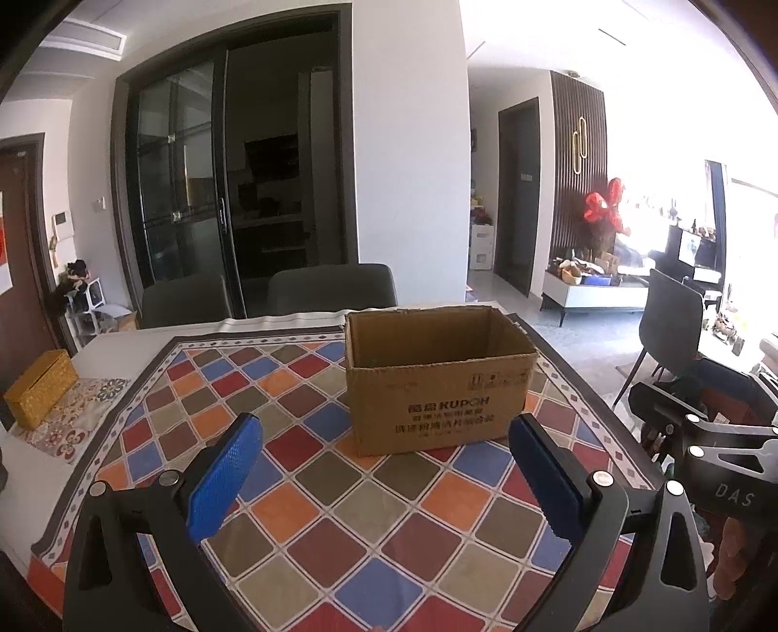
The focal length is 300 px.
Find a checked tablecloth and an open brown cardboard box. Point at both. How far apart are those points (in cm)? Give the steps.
Checked tablecloth: pixel (340, 510), depth: about 30.7 cm
Open brown cardboard box: pixel (437, 383), depth: about 32.8 cm
Offset across the image: about 19.1 cm
Depth offset = 32.8 - 30.7 = 2.1 cm
Straight-line distance = sqrt(offset across the image^2 + depth offset^2) = sqrt(19.1^2 + 2.1^2) = 19.2 cm
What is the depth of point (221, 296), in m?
0.879
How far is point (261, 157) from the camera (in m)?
2.361
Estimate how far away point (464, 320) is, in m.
0.457
